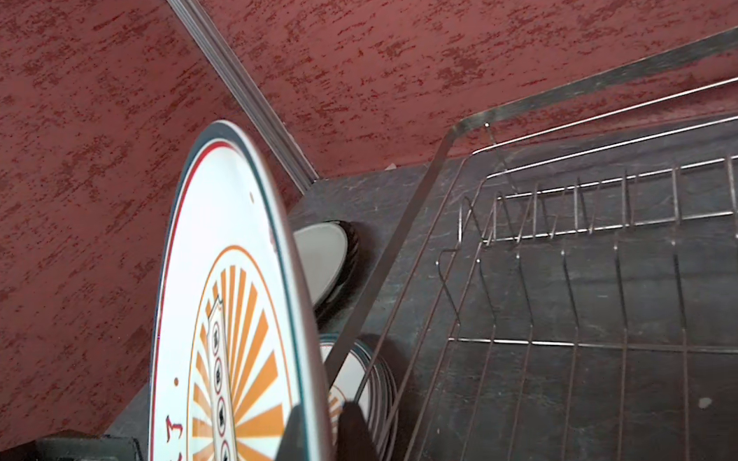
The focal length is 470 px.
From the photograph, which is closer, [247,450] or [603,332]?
[247,450]

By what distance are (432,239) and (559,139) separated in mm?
189

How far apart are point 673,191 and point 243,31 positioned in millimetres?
663

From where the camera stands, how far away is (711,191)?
16.24 inches

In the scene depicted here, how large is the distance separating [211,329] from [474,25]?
0.496 m

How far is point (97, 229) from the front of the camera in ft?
2.329

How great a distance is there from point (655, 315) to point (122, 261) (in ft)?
2.311

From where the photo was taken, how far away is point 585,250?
17.30 inches

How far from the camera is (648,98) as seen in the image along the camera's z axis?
525 mm

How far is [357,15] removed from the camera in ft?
2.067

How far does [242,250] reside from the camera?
153 mm

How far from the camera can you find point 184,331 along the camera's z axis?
20.2cm

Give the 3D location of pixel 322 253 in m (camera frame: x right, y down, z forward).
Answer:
(-0.066, 0.026, 0.651)

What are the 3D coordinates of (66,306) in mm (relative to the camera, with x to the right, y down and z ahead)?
(-456, 106, 682)

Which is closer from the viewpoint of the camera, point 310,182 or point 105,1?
point 105,1

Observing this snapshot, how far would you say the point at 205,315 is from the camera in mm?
188

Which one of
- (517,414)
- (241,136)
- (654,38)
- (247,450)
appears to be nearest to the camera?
(241,136)

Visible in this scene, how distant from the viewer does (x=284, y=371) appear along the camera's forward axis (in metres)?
0.119

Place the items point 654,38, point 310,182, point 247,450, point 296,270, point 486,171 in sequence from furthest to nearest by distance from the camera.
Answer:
point 310,182
point 486,171
point 654,38
point 247,450
point 296,270

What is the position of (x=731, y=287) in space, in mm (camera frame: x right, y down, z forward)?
(238, 32, 350)

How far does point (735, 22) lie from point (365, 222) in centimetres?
45.0

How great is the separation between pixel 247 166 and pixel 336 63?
2.136 feet

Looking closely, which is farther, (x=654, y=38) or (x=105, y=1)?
(x=105, y=1)
